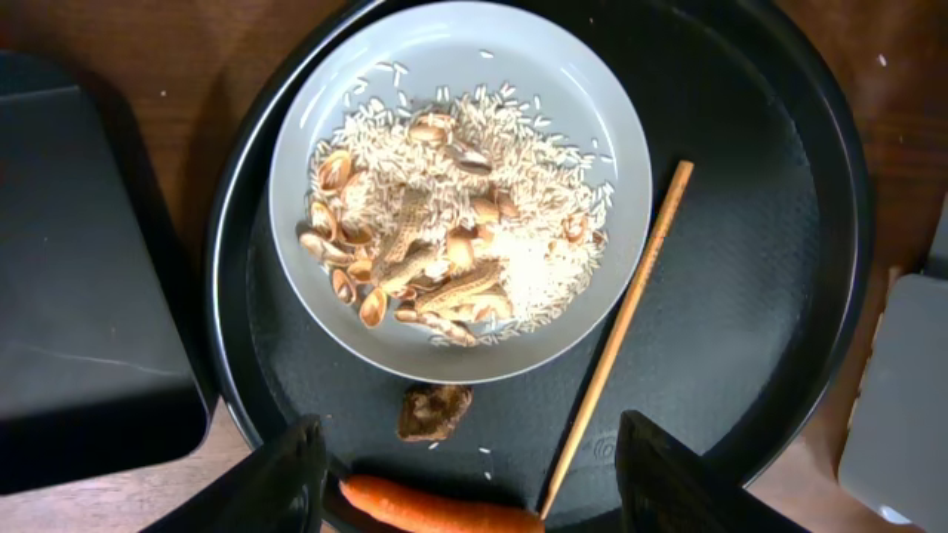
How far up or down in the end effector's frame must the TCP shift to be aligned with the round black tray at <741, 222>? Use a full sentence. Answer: The up/down offset of the round black tray at <741, 222> from the tool axis, in the gripper's own frame, is 2.6 centimetres down.
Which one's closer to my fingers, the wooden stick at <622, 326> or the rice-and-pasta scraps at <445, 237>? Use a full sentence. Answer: Of the wooden stick at <622, 326> and the rice-and-pasta scraps at <445, 237>, the fingers are closer to the rice-and-pasta scraps.
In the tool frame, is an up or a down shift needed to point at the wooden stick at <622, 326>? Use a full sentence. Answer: To aim directly at the wooden stick at <622, 326>, the end effector must shift, in its own frame, down.
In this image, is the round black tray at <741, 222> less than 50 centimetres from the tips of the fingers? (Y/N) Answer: Y.
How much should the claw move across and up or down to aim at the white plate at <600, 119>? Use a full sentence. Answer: To center the white plate at <600, 119> on the tool axis, the gripper moves 6.3 centimetres right and 3.3 centimetres up.
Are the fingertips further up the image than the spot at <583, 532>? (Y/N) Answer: Y.
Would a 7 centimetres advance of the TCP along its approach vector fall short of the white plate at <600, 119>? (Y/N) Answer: Y.
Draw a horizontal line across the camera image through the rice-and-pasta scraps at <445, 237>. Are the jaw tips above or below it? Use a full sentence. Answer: In the camera image, the jaw tips are below the rice-and-pasta scraps at <445, 237>.
